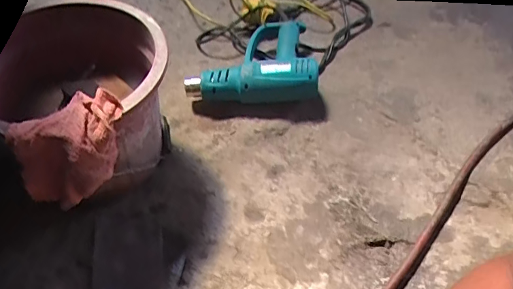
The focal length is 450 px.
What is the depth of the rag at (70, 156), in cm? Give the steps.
Edges: (16, 159), (122, 108)
Real span ≈ 14.8 cm
Apparent span = √((122 − 16)² + (159 − 108)²) = 118 px
Distance from the camera = focal length × real span / apparent span = 450 × 14.8 / 118 = 56.4 cm
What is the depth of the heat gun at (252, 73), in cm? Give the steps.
Edges: (184, 79), (318, 67)
Real span ≈ 26.8 cm
Apparent span = √((318 − 184)² + (79 − 67)²) = 135 px
Distance from the camera = focal length × real span / apparent span = 450 × 26.8 / 135 = 89.3 cm
